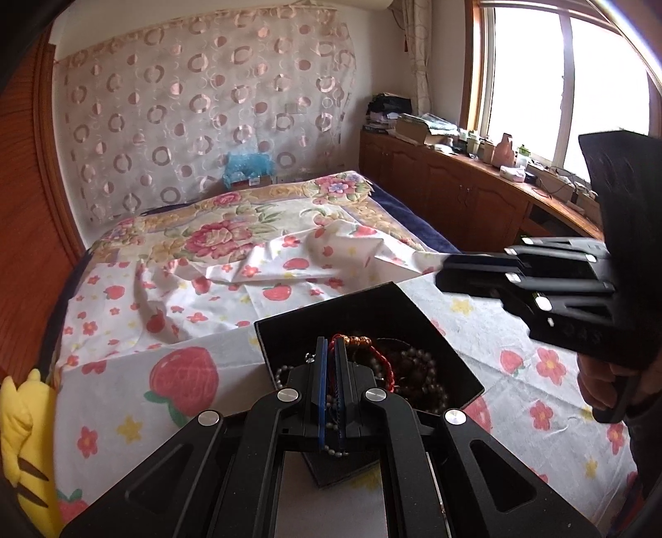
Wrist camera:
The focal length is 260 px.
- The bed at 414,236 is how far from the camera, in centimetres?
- 94.5cm
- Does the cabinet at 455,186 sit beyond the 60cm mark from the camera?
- yep
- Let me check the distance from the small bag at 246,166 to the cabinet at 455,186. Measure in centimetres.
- 143.7cm
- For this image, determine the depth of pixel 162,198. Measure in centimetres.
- 153.5cm
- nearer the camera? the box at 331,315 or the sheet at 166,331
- the box
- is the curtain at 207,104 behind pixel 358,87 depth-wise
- nope
